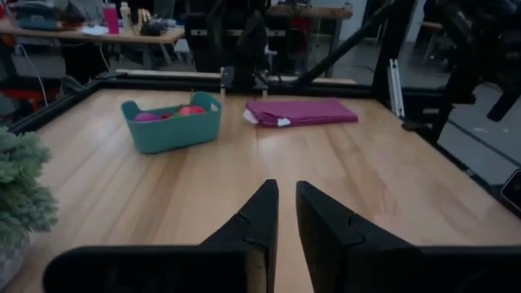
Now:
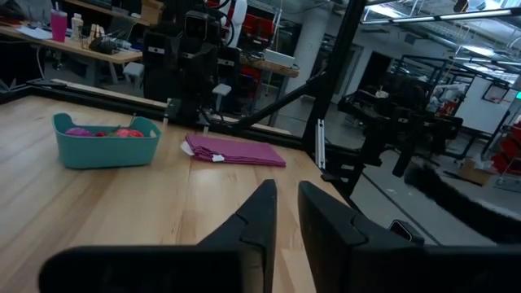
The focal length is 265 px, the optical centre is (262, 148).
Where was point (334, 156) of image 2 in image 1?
[413, 100]
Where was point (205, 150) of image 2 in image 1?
[269, 115]
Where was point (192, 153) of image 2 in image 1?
[256, 121]
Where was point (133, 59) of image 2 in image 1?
[181, 35]
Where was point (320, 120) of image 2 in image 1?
[392, 61]
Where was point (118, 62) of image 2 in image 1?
[168, 42]
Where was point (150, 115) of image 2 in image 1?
[207, 89]
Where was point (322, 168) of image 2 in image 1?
[401, 117]
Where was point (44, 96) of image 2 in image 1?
[112, 87]
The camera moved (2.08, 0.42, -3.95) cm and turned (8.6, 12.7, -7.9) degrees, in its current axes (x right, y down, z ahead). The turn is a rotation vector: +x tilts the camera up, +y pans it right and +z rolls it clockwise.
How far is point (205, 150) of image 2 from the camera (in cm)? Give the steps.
Same point in image 1: (269, 115)
Lens distortion: small
Corrected for the turn = (269, 115) rotated by (-8.6, -12.7, 7.9) degrees = (212, 152)
Disparity in x = 212 - 205 = 7 px, too small to triangulate
Estimated depth ≈ 55.7 cm
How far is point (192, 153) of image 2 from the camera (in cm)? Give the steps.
Same point in image 1: (256, 121)
Lens distortion: small
Corrected for the turn = (256, 121) rotated by (-8.6, -12.7, 7.9) degrees = (197, 156)
Disparity in x = 197 - 192 = 5 px, too small to triangulate
Estimated depth ≈ 54.3 cm
